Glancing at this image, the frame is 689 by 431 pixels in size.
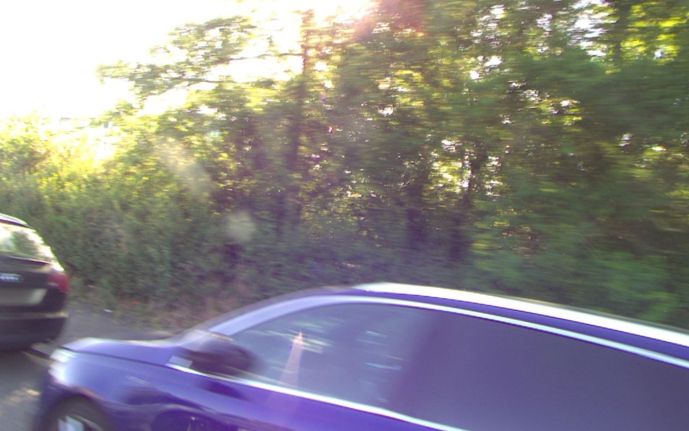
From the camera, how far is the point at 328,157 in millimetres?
7533

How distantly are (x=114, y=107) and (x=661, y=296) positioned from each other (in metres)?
8.00

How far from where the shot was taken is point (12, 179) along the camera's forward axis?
33.0 ft

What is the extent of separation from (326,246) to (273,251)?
0.72 meters

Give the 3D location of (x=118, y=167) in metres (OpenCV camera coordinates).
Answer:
(-4.18, -0.85, 9.73)

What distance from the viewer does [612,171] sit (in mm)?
5985

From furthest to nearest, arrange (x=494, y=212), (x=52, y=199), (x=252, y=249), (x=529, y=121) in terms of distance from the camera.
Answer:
(x=52, y=199) → (x=252, y=249) → (x=494, y=212) → (x=529, y=121)

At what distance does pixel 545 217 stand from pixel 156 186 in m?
5.44

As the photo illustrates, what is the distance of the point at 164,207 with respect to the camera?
343 inches

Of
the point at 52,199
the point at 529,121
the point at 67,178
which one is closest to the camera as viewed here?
the point at 529,121

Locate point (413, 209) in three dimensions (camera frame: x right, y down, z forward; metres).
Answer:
(0.81, -0.07, 6.51)

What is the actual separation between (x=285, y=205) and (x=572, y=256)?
4009 mm

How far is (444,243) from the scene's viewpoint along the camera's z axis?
690 centimetres

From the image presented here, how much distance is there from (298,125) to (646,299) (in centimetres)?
407

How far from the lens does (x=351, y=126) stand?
6.41m

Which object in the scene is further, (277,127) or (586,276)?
(277,127)

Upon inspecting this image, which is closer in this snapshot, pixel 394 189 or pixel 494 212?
pixel 494 212

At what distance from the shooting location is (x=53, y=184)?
9.67m

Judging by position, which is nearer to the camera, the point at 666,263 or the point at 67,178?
the point at 666,263

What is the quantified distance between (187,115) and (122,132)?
1.27 metres

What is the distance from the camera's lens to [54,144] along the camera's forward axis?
1148 cm

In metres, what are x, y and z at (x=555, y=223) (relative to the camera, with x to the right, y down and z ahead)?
(2.12, 0.08, 5.63)

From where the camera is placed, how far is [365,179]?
6.79 m
